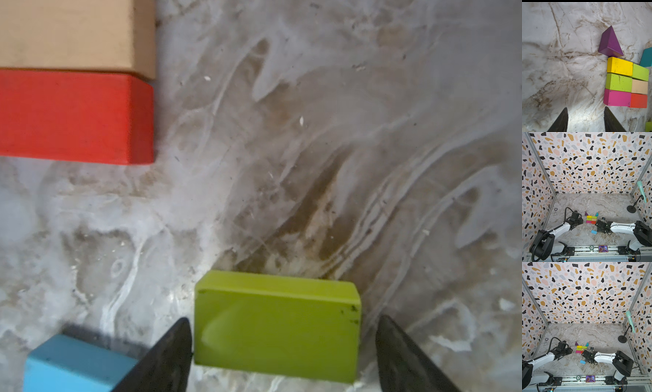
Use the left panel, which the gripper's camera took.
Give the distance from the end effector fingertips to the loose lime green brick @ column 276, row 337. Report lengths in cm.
Something like 0.8 cm.

